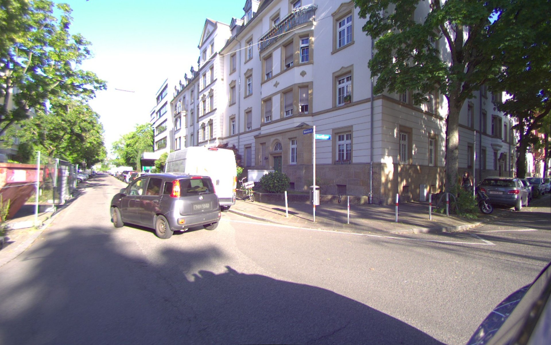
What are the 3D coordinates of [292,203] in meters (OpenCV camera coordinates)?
(1.00, 1.57, 13.76)

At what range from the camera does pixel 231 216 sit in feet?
34.6

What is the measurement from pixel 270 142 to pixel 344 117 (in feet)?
22.7

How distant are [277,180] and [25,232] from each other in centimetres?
1071

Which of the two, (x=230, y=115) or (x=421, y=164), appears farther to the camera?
(x=230, y=115)

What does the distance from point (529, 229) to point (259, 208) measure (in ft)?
28.9

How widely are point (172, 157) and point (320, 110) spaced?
30.2ft

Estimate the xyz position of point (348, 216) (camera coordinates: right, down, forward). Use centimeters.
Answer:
(273, 162, 1011)

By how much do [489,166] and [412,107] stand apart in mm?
15973

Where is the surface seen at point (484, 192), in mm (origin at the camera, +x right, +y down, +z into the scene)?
(8754, 928, 11719)

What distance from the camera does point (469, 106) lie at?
22087 mm

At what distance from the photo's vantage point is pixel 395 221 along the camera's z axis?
30.2 ft

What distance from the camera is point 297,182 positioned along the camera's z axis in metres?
18.1

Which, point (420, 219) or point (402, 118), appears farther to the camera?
point (402, 118)

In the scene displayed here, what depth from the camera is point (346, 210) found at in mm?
11424

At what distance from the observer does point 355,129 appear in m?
15.0

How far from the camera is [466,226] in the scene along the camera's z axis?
905 cm

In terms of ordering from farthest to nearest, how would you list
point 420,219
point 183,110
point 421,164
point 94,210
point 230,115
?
point 183,110 > point 230,115 > point 421,164 > point 94,210 > point 420,219

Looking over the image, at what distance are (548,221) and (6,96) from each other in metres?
23.6

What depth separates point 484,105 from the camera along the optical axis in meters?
24.7

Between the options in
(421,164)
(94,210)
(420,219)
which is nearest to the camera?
(420,219)

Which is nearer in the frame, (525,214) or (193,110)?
(525,214)

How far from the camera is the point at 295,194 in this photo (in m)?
14.2
